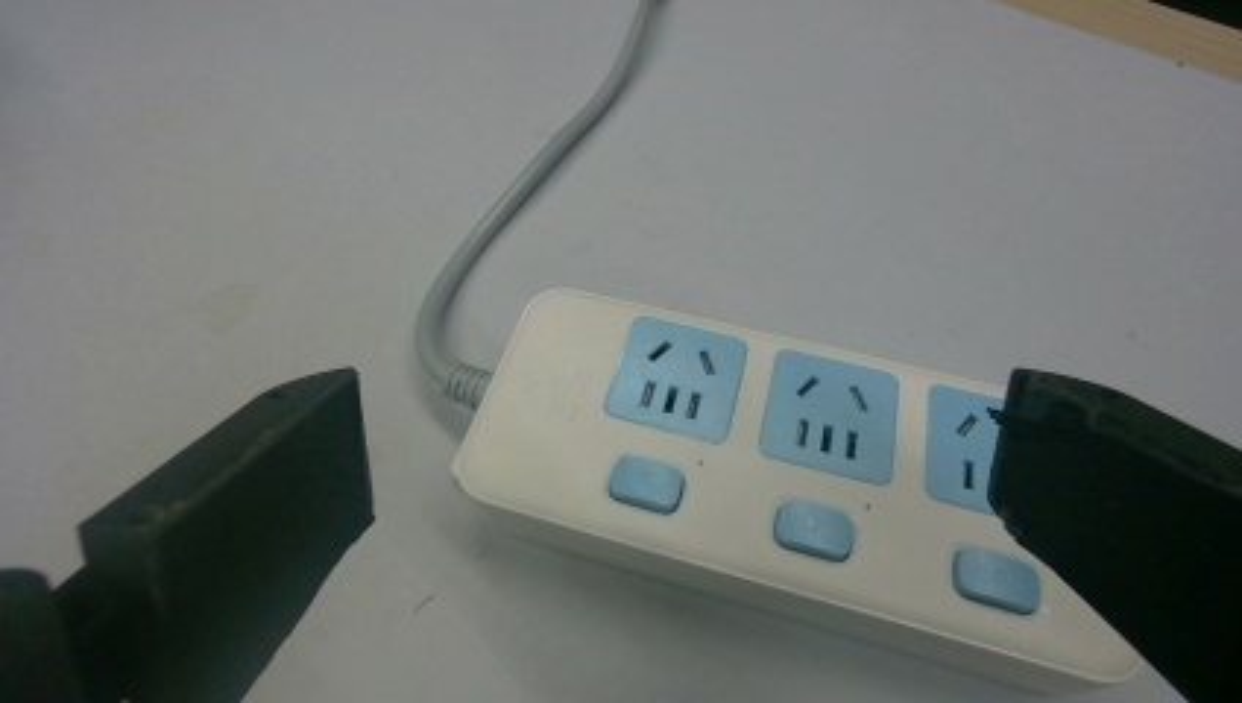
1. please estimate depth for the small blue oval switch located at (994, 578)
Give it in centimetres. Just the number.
14.5
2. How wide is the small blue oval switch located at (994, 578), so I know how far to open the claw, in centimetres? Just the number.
1.2
